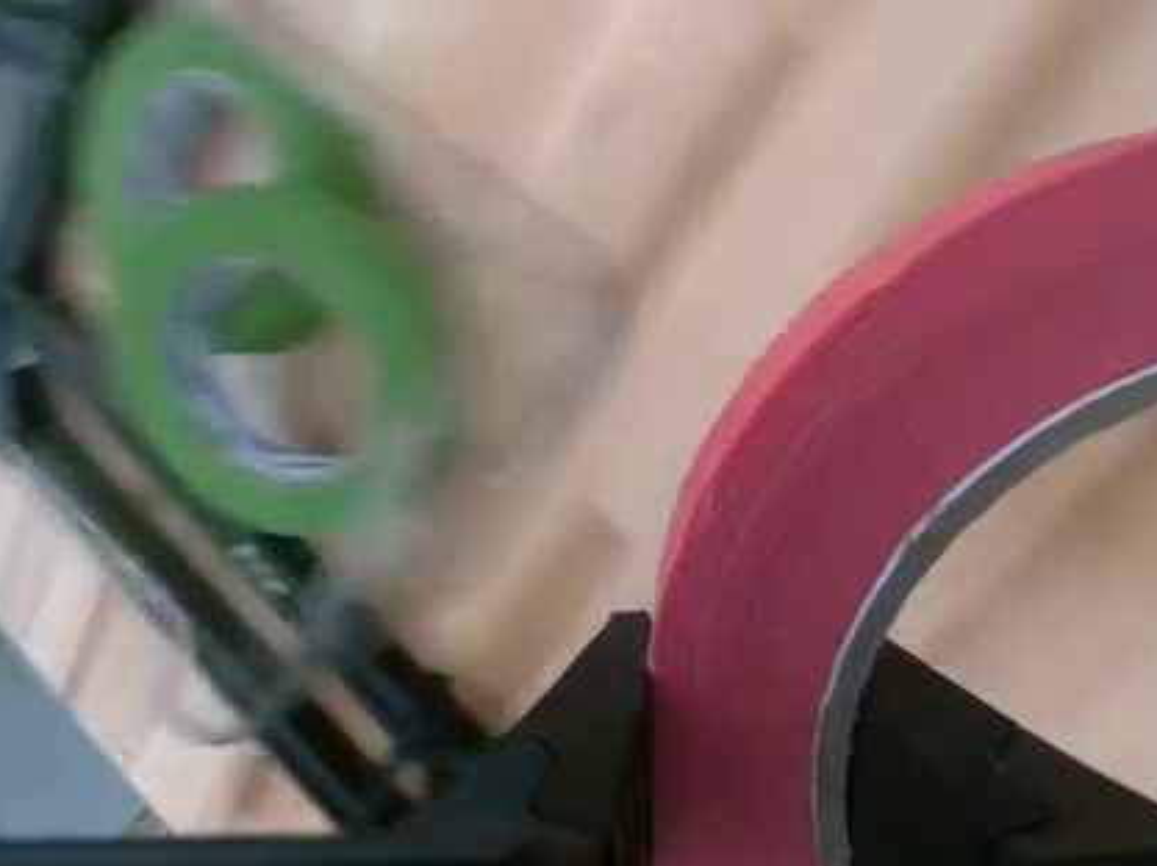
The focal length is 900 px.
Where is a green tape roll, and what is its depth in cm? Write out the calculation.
Location: (231, 231)
Endpoints: (269, 190), (282, 531)
Span in the image = √((282 − 269)² + (531 − 190)²) = 341 px
Actual span ≈ 11.8 cm
Distance = focal length × actual span / span in the image = 900 × 11.8 / 341 = 31.1 cm
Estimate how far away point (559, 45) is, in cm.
28.6
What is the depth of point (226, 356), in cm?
37.0
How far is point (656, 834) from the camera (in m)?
0.084
